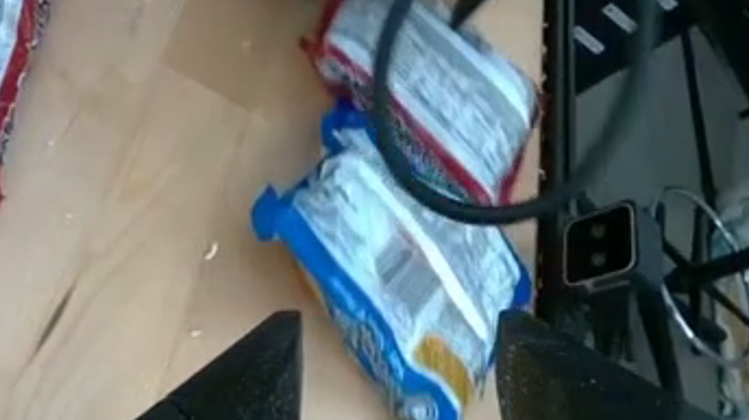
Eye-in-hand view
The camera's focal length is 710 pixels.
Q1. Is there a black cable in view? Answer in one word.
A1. Yes

Q2. The blue-yellow packet at (x=401, y=281) closer than 30 cm to the fingertips? (yes/no)
A2. Yes

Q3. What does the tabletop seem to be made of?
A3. It seems to be made of light-coloured wood.

Q4. How far does the hand have to reach forward to get level with the red packet at (x=438, y=77)?
A4. 26.4 cm

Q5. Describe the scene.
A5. Blue-and-white and red-and-white packets lie on a light wooden surface, with another red-edged packet partly visible at the left edge. A black cable loops across the view, and dark equipment and wires fill the right side. Two dark gripper fingers reach in from the bottom.

